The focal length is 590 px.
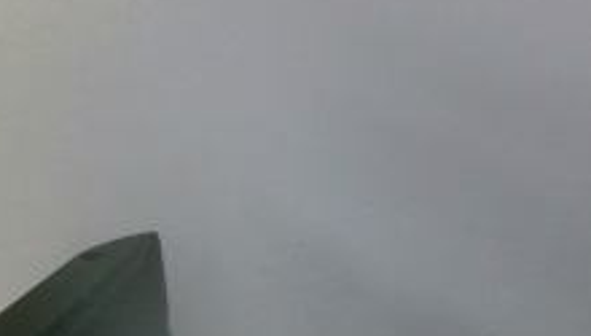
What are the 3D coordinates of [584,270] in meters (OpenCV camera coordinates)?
(0.073, 0.026, 0.138)

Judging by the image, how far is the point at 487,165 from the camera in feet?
0.52

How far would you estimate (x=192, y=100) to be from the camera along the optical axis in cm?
18.2

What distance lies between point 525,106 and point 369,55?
0.05m

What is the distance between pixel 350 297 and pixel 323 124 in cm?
5.3

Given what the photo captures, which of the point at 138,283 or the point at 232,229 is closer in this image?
the point at 138,283

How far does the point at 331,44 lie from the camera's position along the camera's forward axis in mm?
188

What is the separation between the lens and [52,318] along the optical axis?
0.236ft

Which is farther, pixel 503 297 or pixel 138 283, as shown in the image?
pixel 503 297

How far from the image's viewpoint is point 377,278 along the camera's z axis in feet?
0.47

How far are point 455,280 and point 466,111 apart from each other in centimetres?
5.3

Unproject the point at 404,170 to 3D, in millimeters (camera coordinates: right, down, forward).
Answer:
(30, 1, 160)

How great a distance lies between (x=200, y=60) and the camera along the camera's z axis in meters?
0.19

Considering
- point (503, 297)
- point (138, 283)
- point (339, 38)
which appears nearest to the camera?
point (138, 283)

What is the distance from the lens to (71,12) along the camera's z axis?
0.21 m

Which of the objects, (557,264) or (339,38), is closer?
(557,264)

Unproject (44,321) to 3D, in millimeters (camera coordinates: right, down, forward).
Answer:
(-29, 18, 71)

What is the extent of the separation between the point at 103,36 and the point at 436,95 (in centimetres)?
10.7

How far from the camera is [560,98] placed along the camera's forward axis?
0.17 meters

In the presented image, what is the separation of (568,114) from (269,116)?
8.7 centimetres

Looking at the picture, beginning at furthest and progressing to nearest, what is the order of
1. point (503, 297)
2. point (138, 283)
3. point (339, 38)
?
1. point (339, 38)
2. point (503, 297)
3. point (138, 283)

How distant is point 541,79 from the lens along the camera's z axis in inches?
6.71

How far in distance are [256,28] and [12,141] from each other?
0.260ft
